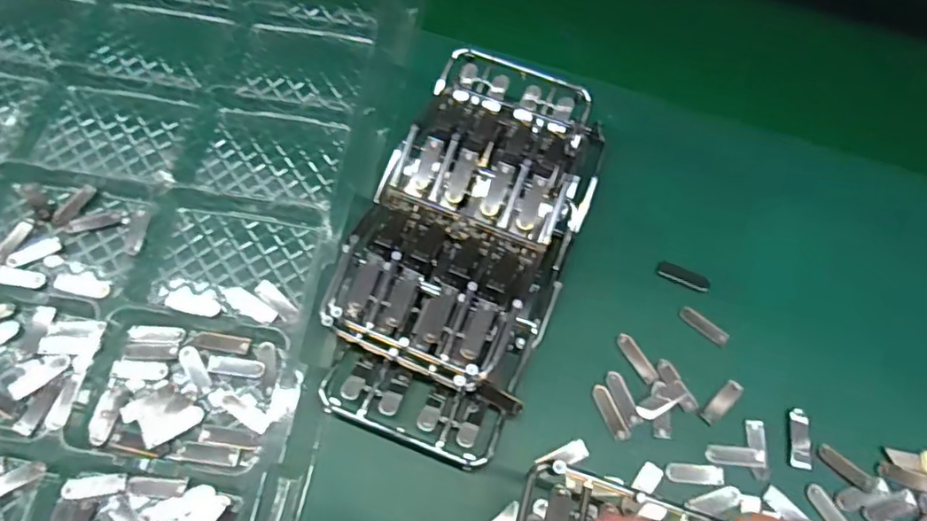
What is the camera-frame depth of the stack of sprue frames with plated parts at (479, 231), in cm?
30.8
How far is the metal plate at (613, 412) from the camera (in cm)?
29.6
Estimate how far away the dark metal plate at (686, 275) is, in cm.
32.9
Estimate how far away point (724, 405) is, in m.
0.298
